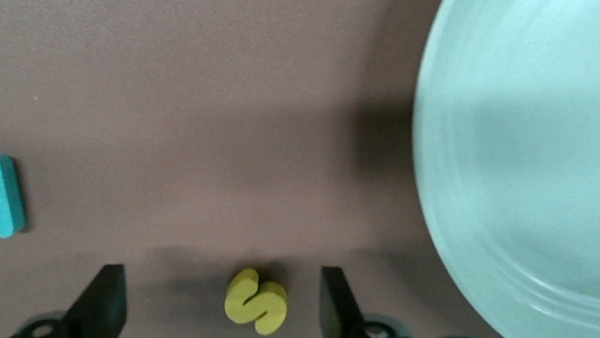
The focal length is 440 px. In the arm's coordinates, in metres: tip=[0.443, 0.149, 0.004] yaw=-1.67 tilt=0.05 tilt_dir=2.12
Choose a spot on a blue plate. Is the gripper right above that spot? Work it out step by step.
Blue plate: pixel (513, 135)
Spot straight below the gripper: (229, 270)
Offset right in the picture ~ 0.106 m
Offset up in the picture ~ 0.056 m
Picture right, in the arm's axes = (cos(yaw), sin(yaw)) = (cos(-1.67), sin(-1.67)) = (-0.099, -0.995)
Picture up, in the arm's axes = (-sin(yaw), cos(yaw)) = (0.995, -0.099)
Move = offset right * picture right + offset up * picture up = 0.106 * (-0.099, -0.995) + 0.056 * (0.995, -0.099) = (0.045, -0.111) m
Goal = tip + move = (0.443, 0.149) + (0.045, -0.111) = (0.488, 0.038) m
Distance to move = sqrt(0.045**2 + (-0.111)**2) = 0.120 m
Lined up (within 0.02 m)? 0.120 >= 0.02, so no
